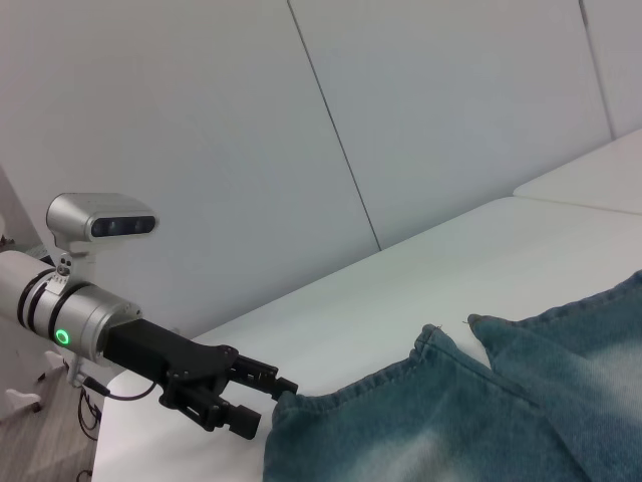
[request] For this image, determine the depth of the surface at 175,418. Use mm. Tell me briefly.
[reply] The camera is 607 millimeters from the surface at 175,418.
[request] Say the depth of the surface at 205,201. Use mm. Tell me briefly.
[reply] The surface at 205,201 sits about 797 millimeters away.
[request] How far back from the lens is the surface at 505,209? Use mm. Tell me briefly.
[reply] It's roughly 817 millimeters from the lens.
